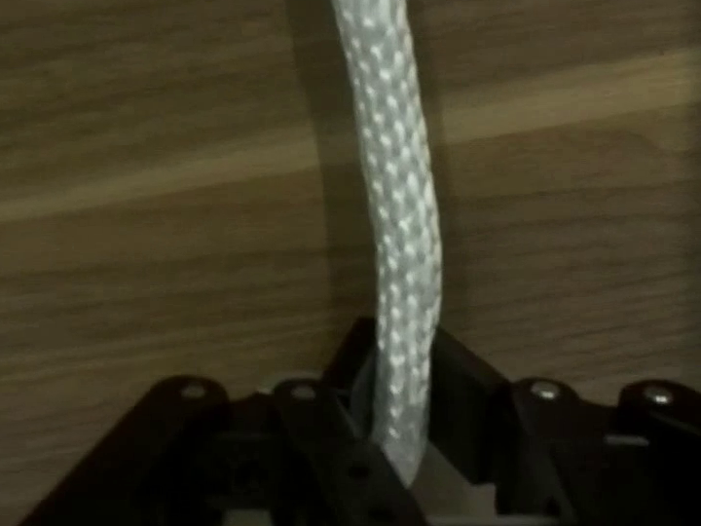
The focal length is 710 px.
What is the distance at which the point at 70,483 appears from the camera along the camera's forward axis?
3.78 inches

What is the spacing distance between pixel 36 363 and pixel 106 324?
0.018 metres

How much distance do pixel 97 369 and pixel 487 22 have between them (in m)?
0.115

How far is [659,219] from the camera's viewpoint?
0.181 m

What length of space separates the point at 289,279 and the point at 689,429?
0.082 metres

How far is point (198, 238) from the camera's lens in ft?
0.508

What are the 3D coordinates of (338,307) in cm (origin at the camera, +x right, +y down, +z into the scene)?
(-0.3, 1.0, 16.7)

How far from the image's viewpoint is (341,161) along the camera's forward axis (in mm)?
158

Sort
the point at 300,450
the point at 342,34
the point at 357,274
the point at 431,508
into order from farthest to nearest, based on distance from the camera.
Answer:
the point at 431,508 → the point at 357,274 → the point at 342,34 → the point at 300,450

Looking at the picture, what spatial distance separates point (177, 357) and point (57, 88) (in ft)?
0.212

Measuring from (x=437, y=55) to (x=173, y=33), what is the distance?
56 millimetres

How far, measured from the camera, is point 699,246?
7.29 inches

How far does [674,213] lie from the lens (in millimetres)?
181

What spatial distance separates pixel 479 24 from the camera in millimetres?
157

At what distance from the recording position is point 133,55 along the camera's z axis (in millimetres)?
141

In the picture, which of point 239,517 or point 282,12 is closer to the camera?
point 239,517

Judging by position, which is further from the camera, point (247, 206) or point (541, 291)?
point (541, 291)

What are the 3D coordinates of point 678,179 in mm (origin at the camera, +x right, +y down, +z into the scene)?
(76, -20, 179)

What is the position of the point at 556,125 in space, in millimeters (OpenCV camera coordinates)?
(46, -31, 167)

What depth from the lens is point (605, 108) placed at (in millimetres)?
169

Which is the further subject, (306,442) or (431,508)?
(431,508)

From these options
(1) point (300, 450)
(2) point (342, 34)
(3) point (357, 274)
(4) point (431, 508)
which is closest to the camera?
(1) point (300, 450)

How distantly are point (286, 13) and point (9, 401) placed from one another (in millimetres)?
105
